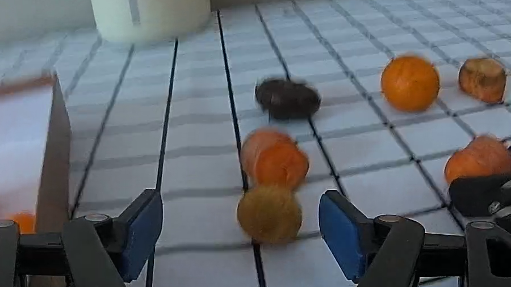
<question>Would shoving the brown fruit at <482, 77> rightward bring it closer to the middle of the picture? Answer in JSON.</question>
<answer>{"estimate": "no"}</answer>
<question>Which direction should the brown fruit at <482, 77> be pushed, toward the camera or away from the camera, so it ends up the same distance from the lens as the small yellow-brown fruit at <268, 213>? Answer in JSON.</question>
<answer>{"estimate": "toward the camera"}</answer>
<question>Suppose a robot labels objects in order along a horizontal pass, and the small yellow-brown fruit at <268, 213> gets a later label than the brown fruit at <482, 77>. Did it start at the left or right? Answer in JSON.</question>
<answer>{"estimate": "right"}</answer>
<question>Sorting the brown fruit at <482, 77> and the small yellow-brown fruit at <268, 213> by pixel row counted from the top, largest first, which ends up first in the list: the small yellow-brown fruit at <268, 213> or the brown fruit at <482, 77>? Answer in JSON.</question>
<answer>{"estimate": "the small yellow-brown fruit"}</answer>
